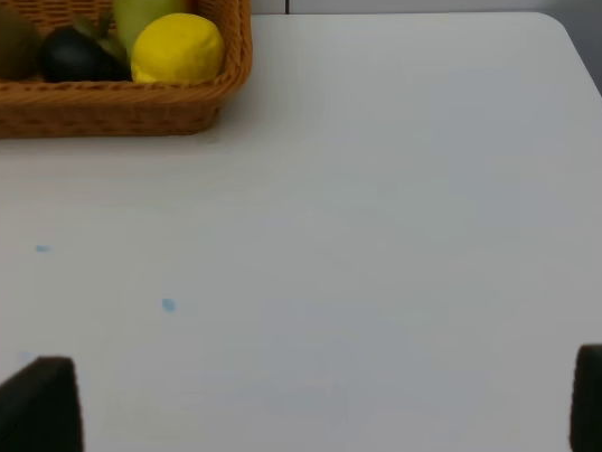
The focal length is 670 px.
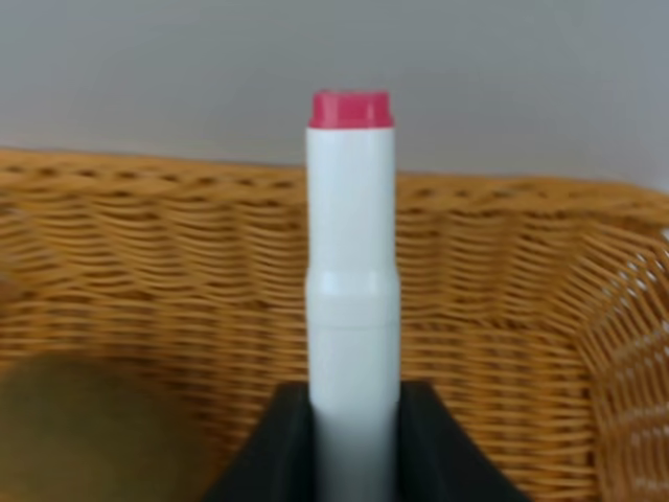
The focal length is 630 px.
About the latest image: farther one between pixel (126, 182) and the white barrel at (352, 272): Pixel (126, 182)
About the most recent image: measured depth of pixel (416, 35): 178 mm
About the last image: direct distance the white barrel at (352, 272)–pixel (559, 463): 199 mm
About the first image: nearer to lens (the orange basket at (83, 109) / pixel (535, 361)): Pixel (535, 361)
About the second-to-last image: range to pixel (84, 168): 517 mm
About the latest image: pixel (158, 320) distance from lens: 273 mm
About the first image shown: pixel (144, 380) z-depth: 400 mm
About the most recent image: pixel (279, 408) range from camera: 104 mm
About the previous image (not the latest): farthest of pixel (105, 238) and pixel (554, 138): Pixel (554, 138)
